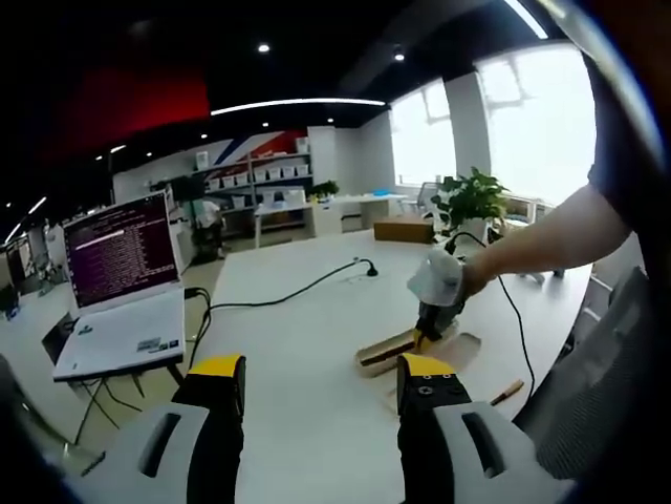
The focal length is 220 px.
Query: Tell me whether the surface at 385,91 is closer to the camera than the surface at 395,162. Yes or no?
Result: Yes
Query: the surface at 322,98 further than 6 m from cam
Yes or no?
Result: No
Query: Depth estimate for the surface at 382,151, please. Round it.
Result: 4.9 m
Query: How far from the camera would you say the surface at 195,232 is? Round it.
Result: 3.9 m
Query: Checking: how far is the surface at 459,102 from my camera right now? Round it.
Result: 2.3 m
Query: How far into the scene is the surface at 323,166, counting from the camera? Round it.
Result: 5.7 m
